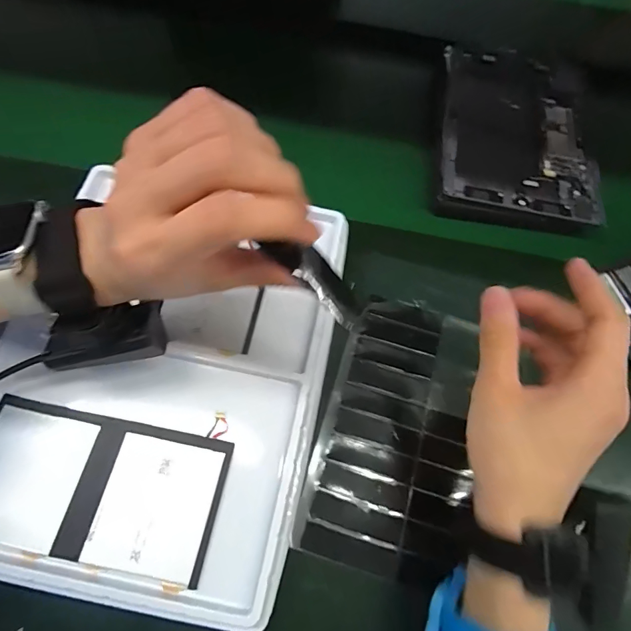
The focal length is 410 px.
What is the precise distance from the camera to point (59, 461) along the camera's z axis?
0.303 meters

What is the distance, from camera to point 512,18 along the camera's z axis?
64.7 centimetres

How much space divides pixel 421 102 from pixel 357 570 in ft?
1.774

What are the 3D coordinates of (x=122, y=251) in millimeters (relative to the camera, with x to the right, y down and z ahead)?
(-78, -26, 167)

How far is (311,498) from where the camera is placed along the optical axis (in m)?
0.314

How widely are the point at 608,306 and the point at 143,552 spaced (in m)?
0.323

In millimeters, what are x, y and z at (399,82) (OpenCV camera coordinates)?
(112, -312, 550)

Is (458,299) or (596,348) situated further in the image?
(458,299)

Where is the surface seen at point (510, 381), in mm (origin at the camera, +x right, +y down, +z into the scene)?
(106, 36, 224)

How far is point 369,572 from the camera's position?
0.970ft

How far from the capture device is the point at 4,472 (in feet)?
0.947

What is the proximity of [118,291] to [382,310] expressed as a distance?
0.747 feet

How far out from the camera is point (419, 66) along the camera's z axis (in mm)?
552

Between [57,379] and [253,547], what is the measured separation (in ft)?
0.630

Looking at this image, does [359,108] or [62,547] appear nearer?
[62,547]

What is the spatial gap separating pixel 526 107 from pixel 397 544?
488 mm

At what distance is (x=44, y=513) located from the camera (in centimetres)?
28.7

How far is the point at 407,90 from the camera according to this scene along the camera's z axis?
0.548m

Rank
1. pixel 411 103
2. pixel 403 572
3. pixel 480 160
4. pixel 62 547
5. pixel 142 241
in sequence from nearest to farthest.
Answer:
pixel 142 241 < pixel 62 547 < pixel 403 572 < pixel 480 160 < pixel 411 103

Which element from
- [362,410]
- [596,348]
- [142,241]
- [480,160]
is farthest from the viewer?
[480,160]

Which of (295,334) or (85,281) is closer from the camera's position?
(85,281)

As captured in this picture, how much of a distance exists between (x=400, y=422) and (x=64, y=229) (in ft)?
0.906

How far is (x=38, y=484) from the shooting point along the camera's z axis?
0.294 meters
